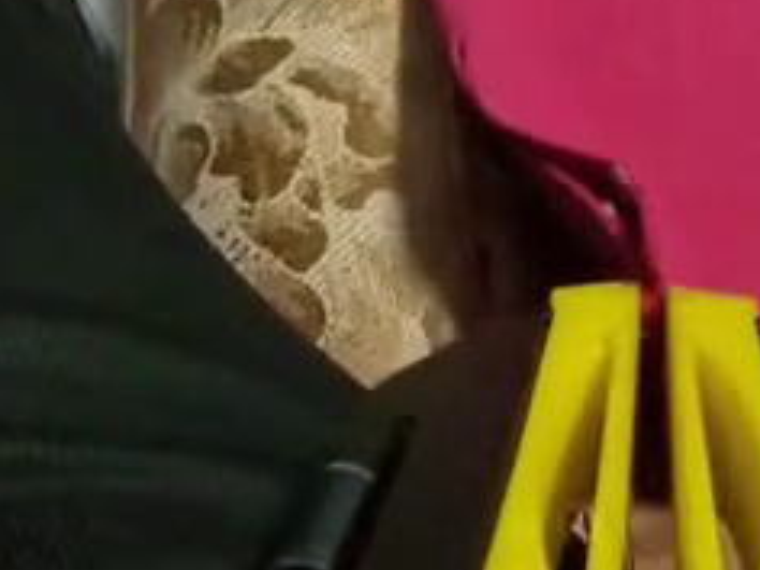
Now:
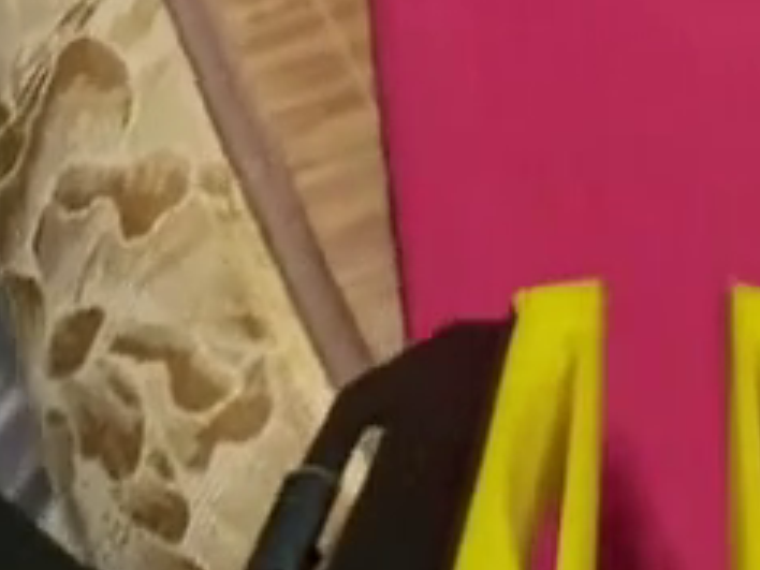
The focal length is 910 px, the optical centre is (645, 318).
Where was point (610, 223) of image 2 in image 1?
[755, 133]
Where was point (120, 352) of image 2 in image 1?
[299, 85]
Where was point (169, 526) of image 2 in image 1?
[297, 254]
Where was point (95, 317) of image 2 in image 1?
[280, 47]
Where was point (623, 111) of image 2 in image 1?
out of view
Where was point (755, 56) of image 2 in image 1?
out of view
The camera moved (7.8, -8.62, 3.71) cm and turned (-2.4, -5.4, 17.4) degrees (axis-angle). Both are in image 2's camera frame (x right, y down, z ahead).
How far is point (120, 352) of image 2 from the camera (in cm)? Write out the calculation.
In image 1: (299, 85)
Lens distortion: too large to triangulate
Depth by eye ≈ 34.1 cm
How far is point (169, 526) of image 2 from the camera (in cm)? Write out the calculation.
In image 1: (297, 254)
Lens distortion: too large to triangulate
Depth by eye ≈ 33.1 cm
